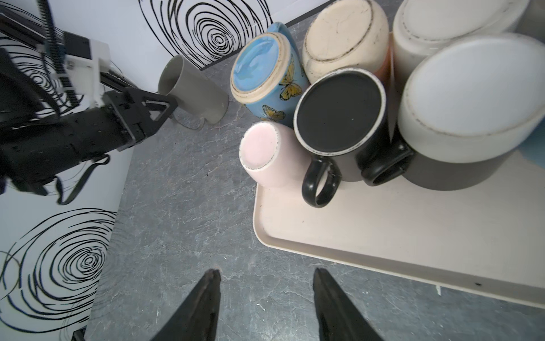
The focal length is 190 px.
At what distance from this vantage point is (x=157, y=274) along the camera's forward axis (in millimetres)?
412

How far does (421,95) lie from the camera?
0.427 feet

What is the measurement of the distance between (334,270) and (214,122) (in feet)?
1.138

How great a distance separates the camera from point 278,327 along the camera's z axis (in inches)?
9.73

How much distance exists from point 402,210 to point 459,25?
155 mm

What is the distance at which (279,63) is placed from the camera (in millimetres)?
196

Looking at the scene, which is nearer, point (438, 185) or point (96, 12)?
point (438, 185)

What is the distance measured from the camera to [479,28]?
0.139 m

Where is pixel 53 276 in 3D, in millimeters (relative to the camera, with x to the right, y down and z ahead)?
(-599, 281, 533)

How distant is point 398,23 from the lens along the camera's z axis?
17.3 cm

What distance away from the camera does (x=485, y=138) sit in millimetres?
107

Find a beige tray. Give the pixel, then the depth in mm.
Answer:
[384, 230], 207 mm

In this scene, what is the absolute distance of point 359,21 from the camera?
7.04 inches

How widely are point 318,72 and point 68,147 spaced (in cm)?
30.2

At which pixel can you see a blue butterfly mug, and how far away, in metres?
[266, 68], 0.204 metres

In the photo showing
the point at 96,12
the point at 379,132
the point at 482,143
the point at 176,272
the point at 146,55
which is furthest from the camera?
the point at 146,55

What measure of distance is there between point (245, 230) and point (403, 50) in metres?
0.288

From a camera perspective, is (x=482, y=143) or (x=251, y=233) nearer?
(x=482, y=143)

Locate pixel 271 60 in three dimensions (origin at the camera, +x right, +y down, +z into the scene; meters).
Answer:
(0.006, -0.108, 0.202)
